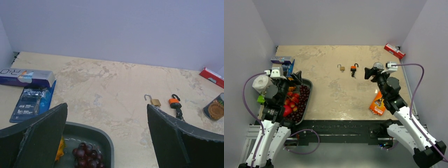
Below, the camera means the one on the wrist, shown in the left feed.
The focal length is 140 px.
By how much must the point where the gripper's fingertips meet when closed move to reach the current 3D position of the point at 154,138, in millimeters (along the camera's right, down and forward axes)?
(44, 24, -27)

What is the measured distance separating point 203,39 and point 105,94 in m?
0.587

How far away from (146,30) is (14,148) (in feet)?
2.177

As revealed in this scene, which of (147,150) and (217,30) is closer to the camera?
(147,150)

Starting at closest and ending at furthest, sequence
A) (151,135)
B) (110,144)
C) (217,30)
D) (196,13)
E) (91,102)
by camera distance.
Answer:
1. (151,135)
2. (110,144)
3. (91,102)
4. (196,13)
5. (217,30)

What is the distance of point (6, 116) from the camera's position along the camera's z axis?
16.31 inches

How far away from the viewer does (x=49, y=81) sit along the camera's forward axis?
475 mm

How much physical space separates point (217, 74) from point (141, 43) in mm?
518

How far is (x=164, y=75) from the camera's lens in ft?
2.466

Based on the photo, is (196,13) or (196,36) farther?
(196,36)

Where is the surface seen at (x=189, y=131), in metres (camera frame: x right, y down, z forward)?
(0.043, 0.027, 0.078)

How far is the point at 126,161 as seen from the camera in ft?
1.320

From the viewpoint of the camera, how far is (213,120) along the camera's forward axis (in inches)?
23.56

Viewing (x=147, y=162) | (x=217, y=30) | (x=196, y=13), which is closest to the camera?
(x=147, y=162)

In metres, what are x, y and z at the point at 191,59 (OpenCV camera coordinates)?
(0.454, -0.151, 0.795)

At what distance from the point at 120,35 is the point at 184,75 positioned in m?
0.454

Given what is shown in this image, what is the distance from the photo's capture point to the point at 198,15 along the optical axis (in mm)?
603

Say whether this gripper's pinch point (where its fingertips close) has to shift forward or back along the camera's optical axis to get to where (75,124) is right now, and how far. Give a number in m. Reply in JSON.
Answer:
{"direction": "forward", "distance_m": 0.232}

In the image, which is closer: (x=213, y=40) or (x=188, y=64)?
(x=213, y=40)

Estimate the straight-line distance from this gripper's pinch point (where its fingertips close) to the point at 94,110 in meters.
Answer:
0.365

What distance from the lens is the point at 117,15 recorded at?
0.569 m

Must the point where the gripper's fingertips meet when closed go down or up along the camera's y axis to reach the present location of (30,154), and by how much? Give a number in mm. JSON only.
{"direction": "down", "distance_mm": 18}

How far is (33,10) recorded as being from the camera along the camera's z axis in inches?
20.53

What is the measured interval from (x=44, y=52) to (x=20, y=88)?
0.239 meters

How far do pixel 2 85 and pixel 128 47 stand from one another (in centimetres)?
54.6

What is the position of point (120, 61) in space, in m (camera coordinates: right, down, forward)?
(0.032, -0.131, 0.746)

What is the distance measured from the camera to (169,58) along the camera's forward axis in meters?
0.773
